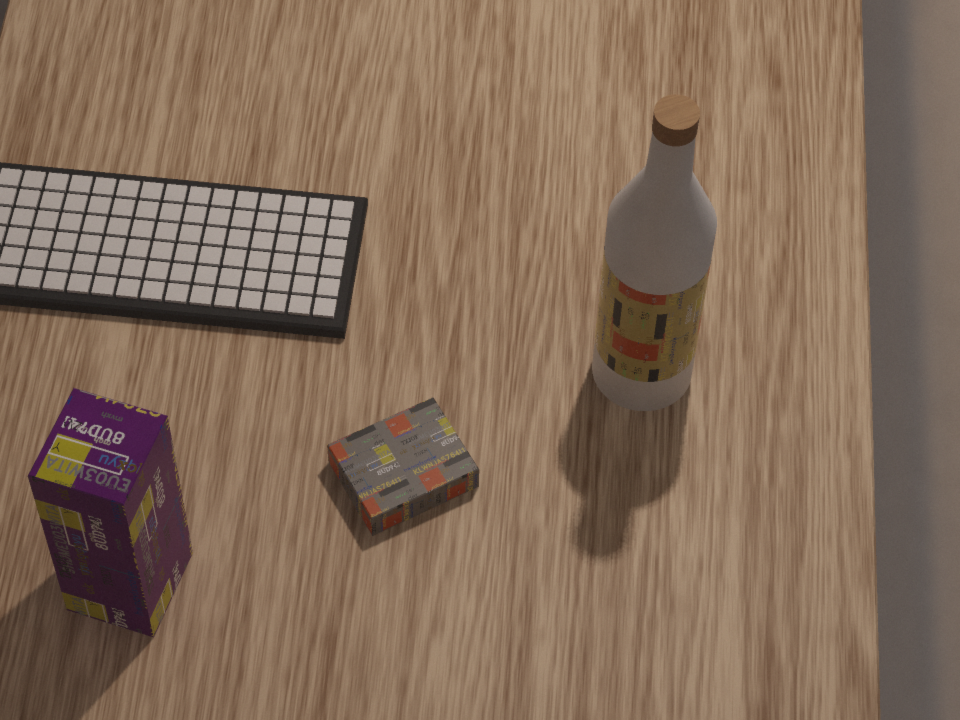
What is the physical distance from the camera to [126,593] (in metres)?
1.534

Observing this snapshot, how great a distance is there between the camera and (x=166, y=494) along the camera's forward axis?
1.512m

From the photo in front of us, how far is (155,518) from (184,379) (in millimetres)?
218

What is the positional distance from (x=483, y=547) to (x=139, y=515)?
0.277 metres

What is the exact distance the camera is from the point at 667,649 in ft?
5.188

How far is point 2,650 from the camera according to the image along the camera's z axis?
157.2 centimetres

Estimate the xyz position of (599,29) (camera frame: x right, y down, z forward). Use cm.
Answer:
(10.1, -27.9, 190.5)

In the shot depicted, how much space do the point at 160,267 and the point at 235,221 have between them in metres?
0.071

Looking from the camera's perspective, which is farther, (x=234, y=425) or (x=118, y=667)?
(x=234, y=425)

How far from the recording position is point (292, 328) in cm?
171.8

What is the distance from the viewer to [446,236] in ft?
5.842

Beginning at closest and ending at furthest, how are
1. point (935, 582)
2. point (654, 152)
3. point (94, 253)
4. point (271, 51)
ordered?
point (654, 152), point (935, 582), point (94, 253), point (271, 51)

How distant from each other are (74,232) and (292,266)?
0.574 feet

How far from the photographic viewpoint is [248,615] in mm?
1591

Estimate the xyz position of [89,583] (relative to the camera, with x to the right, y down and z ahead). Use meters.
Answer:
(-0.267, 0.153, 1.541)

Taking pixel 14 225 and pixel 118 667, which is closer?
pixel 118 667

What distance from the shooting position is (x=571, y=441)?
1.676m
